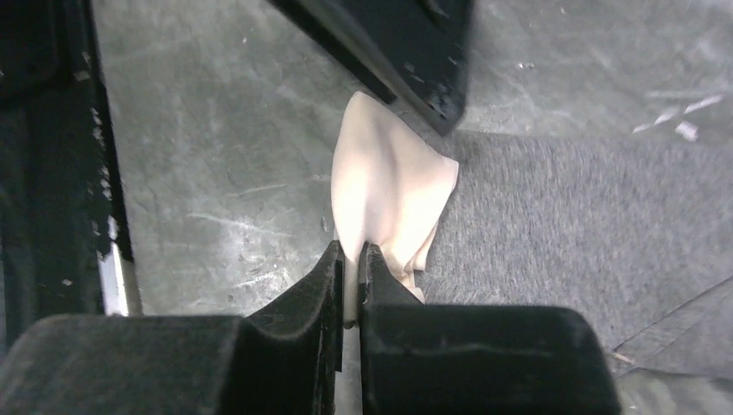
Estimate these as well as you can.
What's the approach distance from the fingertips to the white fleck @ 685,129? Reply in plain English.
About 5 cm.
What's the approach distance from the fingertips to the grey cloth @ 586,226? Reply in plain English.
About 1 cm.
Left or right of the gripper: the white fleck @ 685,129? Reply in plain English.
Looks like right.
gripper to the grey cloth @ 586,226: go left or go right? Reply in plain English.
right
